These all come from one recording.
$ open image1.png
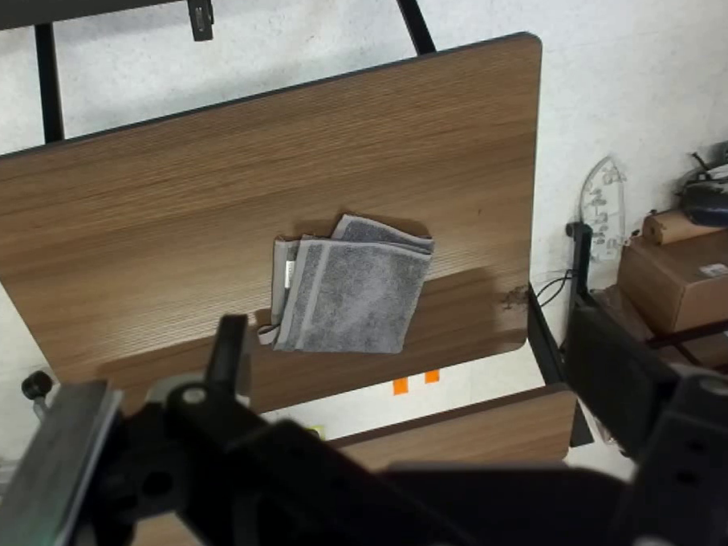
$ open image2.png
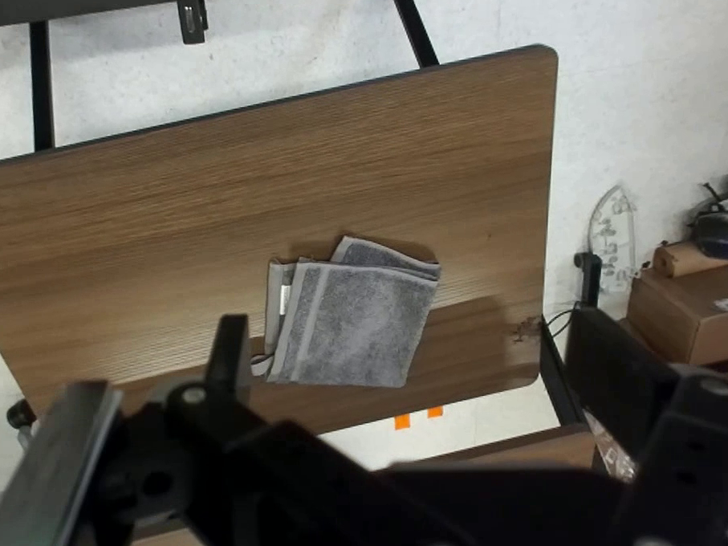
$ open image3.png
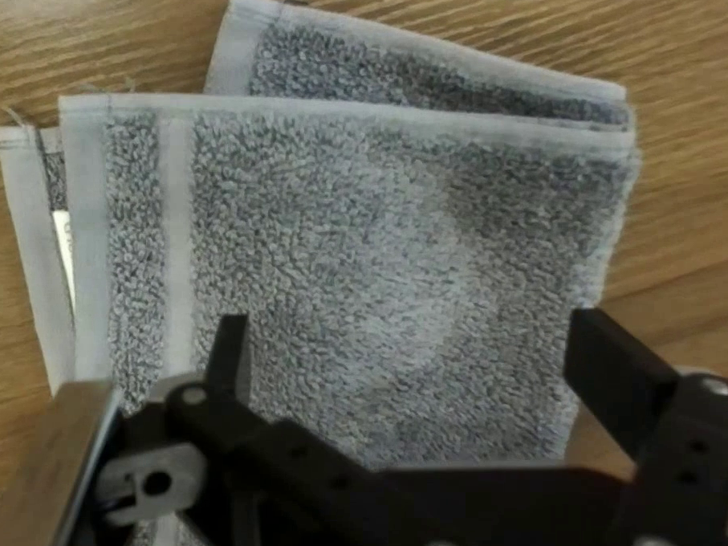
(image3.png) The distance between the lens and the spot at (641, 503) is 84 mm.
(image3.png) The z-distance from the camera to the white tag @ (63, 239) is 199 mm.
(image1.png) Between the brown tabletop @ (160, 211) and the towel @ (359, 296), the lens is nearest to the brown tabletop.
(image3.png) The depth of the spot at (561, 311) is 219 mm.
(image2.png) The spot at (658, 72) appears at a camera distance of 1341 mm.
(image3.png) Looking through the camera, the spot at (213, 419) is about 105 mm away.
